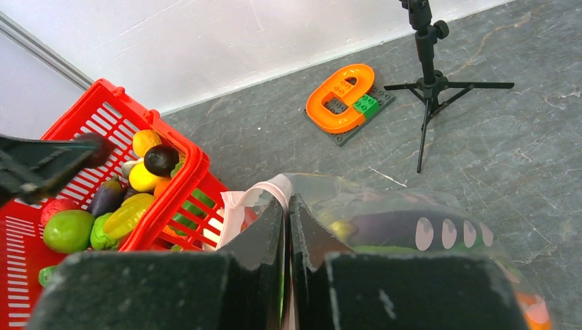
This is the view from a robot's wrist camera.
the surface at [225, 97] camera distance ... 0.78 m
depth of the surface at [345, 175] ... 0.49 m
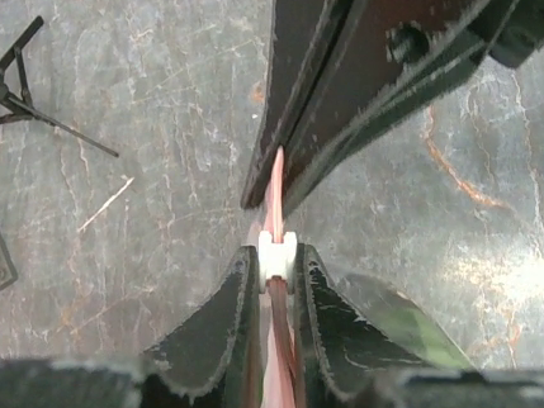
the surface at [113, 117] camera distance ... 0.52 m
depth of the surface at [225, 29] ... 0.51 m
